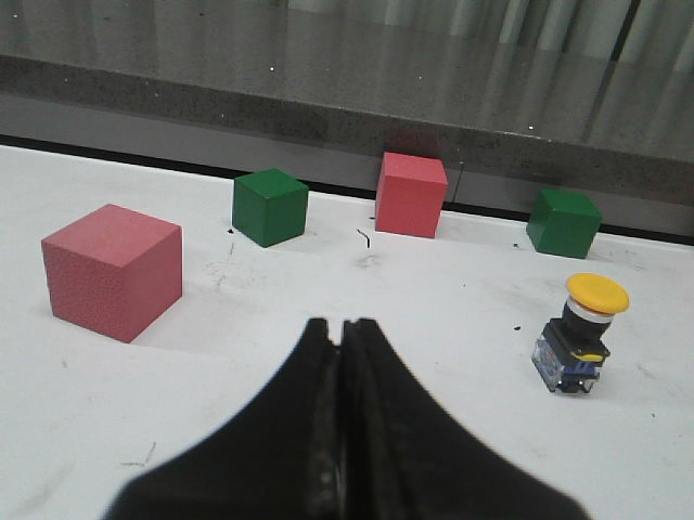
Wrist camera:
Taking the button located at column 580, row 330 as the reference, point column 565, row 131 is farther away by 22.7 centimeters.
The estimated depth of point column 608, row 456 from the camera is 31.5 centimeters.
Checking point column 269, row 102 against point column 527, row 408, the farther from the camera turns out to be point column 269, row 102.
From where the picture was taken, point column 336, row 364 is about 11.3 centimeters away.
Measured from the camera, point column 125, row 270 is 31.4 centimeters away.
